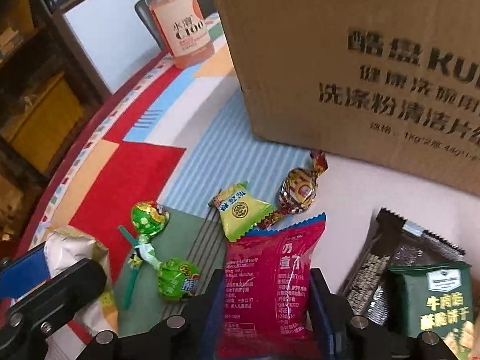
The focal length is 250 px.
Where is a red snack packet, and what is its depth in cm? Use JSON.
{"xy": [269, 254], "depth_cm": 10.3}
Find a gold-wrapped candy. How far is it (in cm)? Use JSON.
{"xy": [299, 190], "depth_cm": 14.4}
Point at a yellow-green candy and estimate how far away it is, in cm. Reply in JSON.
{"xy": [241, 212], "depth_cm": 14.6}
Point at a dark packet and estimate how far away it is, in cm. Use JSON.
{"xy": [383, 266], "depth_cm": 11.5}
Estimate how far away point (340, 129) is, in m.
0.141
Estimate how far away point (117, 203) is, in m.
0.190
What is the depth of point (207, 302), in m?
0.087
